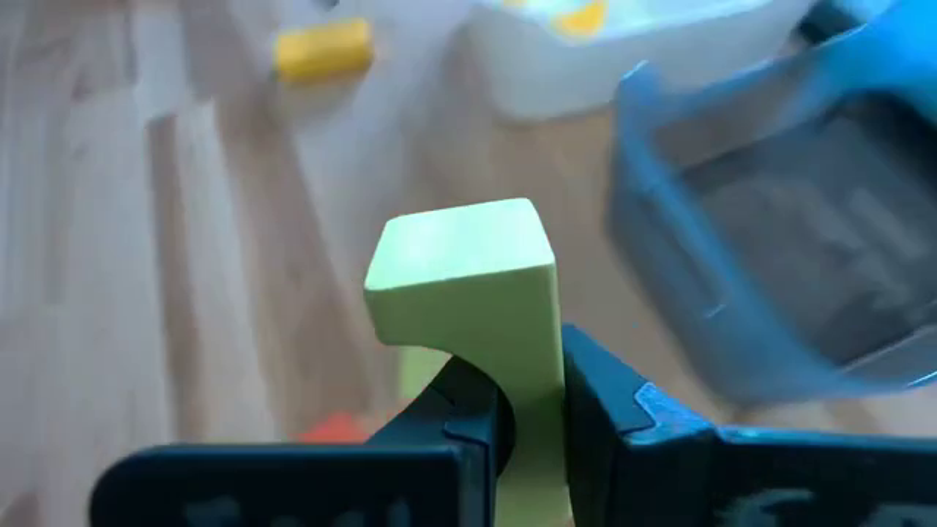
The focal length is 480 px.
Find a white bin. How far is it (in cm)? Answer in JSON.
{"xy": [554, 72], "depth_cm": 24.7}
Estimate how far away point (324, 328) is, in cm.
22.8
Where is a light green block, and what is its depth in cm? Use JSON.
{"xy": [460, 283], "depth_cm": 7.7}
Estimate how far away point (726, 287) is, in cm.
14.9
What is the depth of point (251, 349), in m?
0.224
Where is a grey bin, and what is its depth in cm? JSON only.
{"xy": [772, 212], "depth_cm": 24.7}
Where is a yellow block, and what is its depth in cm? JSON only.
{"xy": [319, 51], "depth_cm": 30.5}
